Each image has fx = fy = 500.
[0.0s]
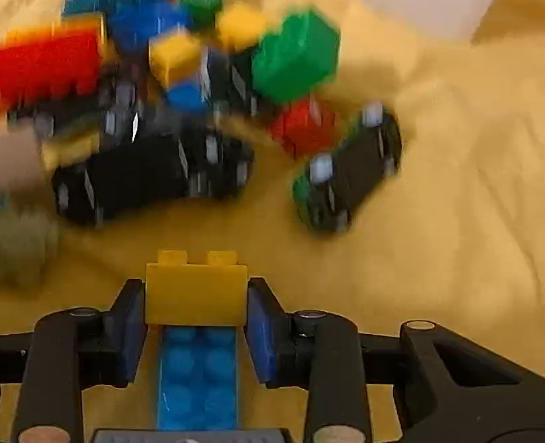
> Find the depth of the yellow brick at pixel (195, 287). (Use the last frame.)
approximately 131 mm
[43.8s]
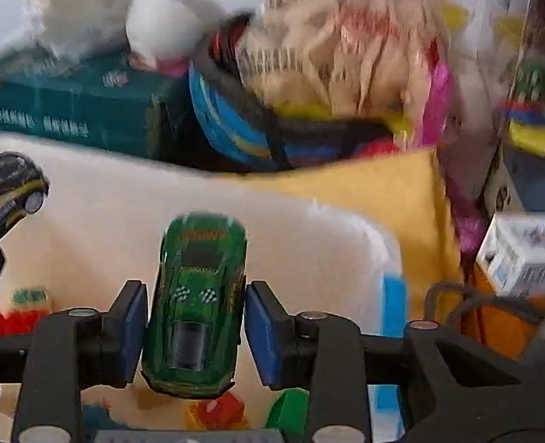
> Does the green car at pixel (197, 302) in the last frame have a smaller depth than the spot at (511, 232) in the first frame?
yes
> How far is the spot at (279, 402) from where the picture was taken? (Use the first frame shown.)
approximately 158 mm
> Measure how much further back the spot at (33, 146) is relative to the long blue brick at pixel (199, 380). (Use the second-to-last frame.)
approximately 37 mm
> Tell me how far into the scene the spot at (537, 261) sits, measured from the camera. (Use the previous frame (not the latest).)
approximately 199 mm
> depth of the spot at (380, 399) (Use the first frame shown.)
approximately 149 mm
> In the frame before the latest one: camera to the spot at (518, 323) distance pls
approximately 183 mm
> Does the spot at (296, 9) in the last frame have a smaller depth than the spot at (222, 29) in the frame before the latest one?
no
